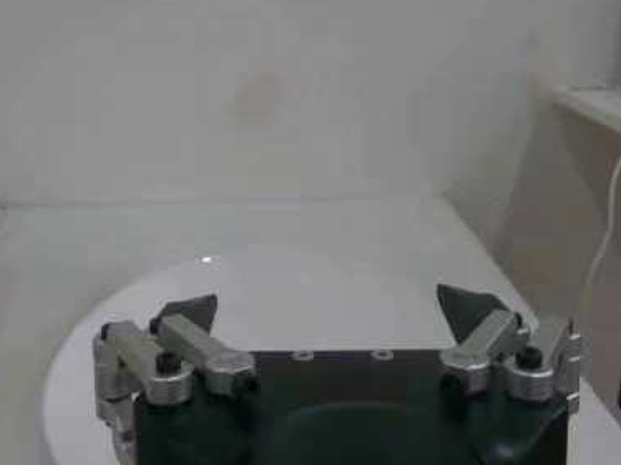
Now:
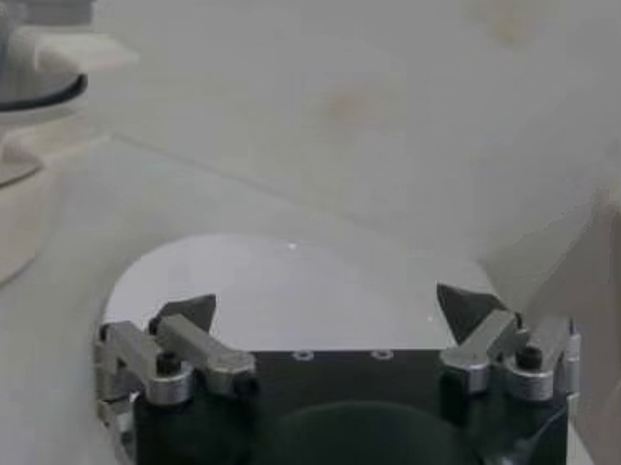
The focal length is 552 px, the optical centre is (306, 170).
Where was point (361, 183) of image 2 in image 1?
[300, 162]
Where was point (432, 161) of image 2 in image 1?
[359, 117]
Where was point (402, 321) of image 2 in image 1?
[360, 286]
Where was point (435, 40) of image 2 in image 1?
[315, 2]
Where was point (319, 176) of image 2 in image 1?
[258, 170]
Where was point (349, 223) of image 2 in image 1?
[302, 203]
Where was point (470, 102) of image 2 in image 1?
[372, 47]
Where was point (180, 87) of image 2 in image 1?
[94, 136]
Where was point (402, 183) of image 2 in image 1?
[339, 147]
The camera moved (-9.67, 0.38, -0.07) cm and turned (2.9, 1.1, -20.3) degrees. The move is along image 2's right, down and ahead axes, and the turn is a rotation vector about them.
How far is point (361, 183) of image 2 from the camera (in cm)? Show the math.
Same point in image 1: (300, 162)
Lens distortion: small
Corrected for the turn = (300, 162) rotated by (-2.9, -1.1, 20.3) degrees = (288, 186)
Disparity in x = 288 - 361 = -73 px
Pixels from centre = 288 - 306 = -18 px
Depth = (focal length · move right - pixels from centre · move ahead) / disparity = (552 · (-9.67) - (-18) · (-0.07)) / (-73) = (-5337.84 - 1.26) / (-73) = -5339.1 / (-73) = 73.1 cm
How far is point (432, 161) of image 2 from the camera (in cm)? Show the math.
Same point in image 1: (359, 117)
Lens distortion: small
Corrected for the turn = (359, 117) rotated by (-2.9, -1.1, 20.3) degrees = (359, 164)
Disparity in x = 359 - 432 = -73 px
Pixels from centre = 359 - 306 = 53 px
Depth = (focal length · move right - pixels from centre · move ahead) / disparity = (552 · (-9.67) - 53 · (-0.07)) / (-73) = (-5337.84 - (-3.71)) / (-73) = -5334.13 / (-73) = 73.1 cm
